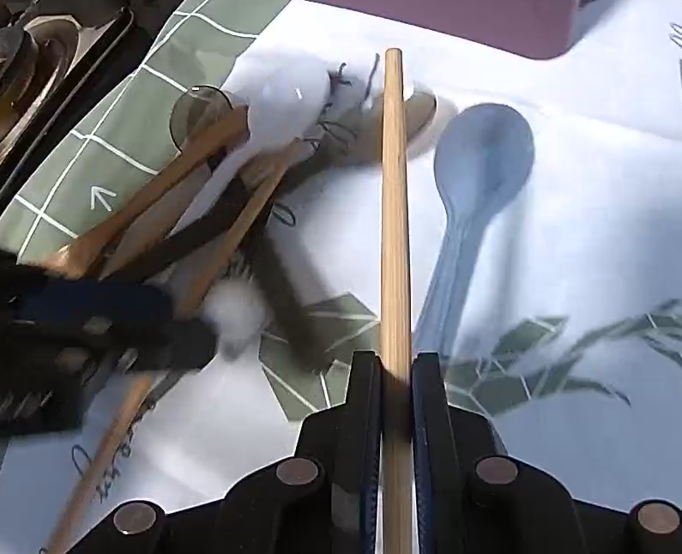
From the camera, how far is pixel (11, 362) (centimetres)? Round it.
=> 10 cm
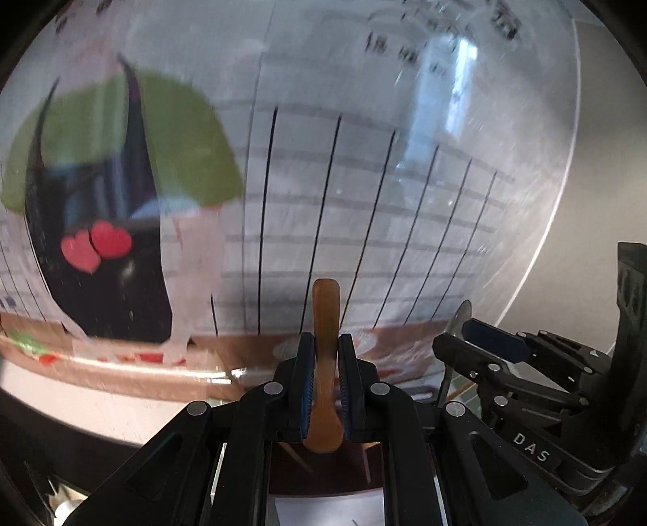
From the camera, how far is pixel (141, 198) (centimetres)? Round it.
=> 13 cm
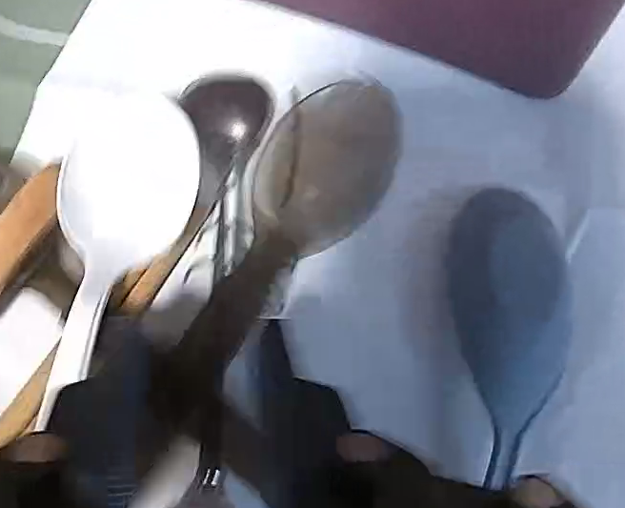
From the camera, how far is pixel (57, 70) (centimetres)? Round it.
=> 16 cm
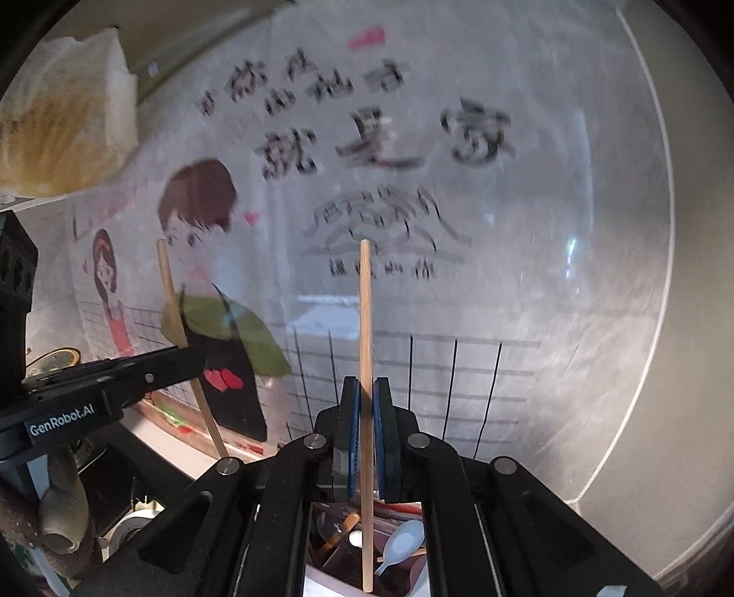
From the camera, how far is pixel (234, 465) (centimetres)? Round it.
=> 6 cm
